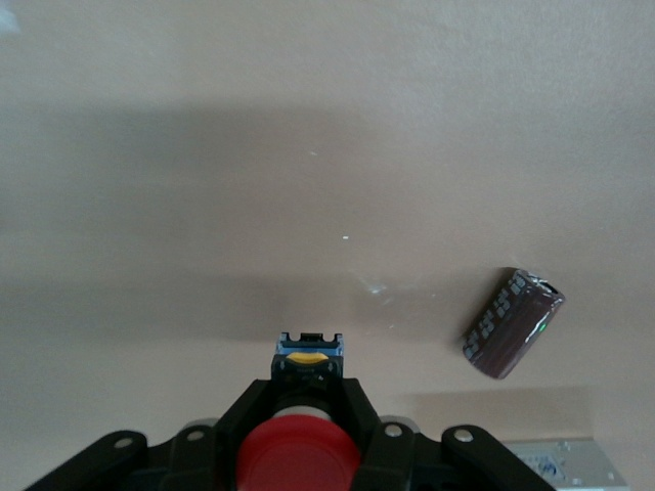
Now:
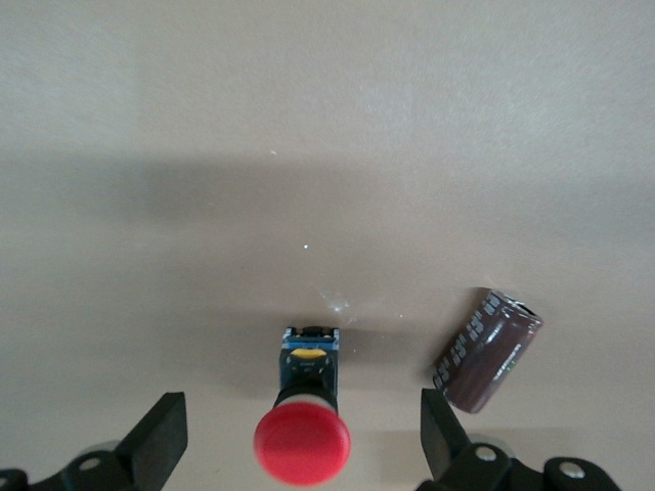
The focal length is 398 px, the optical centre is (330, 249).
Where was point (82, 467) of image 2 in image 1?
on the gripper
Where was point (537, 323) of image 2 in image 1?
[559, 301]
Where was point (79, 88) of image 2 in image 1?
[130, 104]
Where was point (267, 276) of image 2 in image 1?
[311, 265]
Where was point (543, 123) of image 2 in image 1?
[570, 112]
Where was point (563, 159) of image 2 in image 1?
[588, 145]
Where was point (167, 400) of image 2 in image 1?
on the gripper
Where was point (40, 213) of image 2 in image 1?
[103, 219]
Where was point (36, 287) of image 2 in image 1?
[105, 284]
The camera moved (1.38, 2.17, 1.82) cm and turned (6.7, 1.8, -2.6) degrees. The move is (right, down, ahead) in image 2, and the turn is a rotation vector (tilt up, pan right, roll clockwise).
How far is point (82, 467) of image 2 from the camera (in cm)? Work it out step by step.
In image 1: it moves with the camera, so can't triangulate
Depth ≈ 10.1 cm
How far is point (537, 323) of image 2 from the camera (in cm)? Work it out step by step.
In image 1: (559, 301)
Lens distortion: small
With the camera's turn undone = (559, 301) rotated by (-6.7, -1.8, 2.6) degrees = (544, 358)
Shift in y = 358 - 323 = 35 px
Pixels from centre = 358 - 249 = 109 px
Depth = (focal length * move down - pixels from centre * move ahead) / shift = (398 * 2.17 - 109 * 1.82) / 35 = (863.66 - 198.38) / 35 = 665.28 / 35 = 19.0 cm
